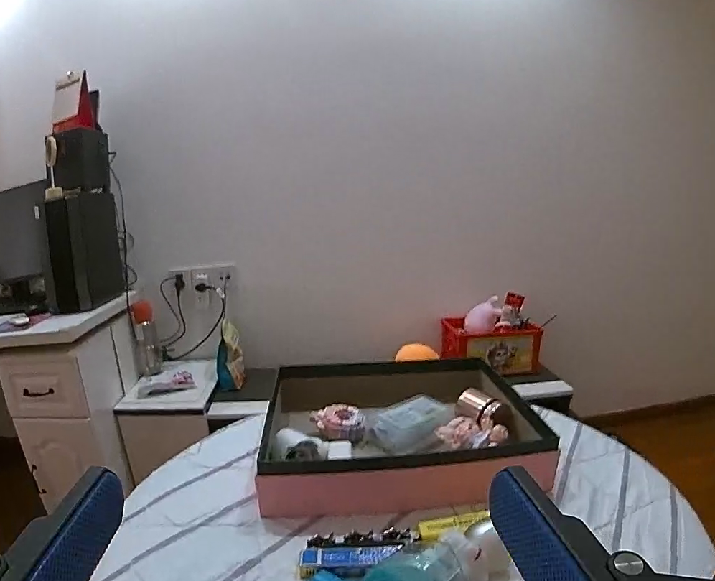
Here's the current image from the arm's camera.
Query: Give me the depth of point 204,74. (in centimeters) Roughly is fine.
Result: Relative to the camera, point 204,74 sits at a depth of 138 cm.
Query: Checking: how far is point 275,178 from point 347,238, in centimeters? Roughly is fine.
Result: From point 275,178 to point 347,238 it is 33 cm.
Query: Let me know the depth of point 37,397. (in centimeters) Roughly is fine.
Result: The range from the camera to point 37,397 is 96 cm.
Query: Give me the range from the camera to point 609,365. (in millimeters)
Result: The camera sees point 609,365 at a depth of 1745 mm.
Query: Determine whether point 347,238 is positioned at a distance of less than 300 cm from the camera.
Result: Yes
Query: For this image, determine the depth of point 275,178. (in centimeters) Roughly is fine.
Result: The distance from the camera to point 275,178 is 147 cm.
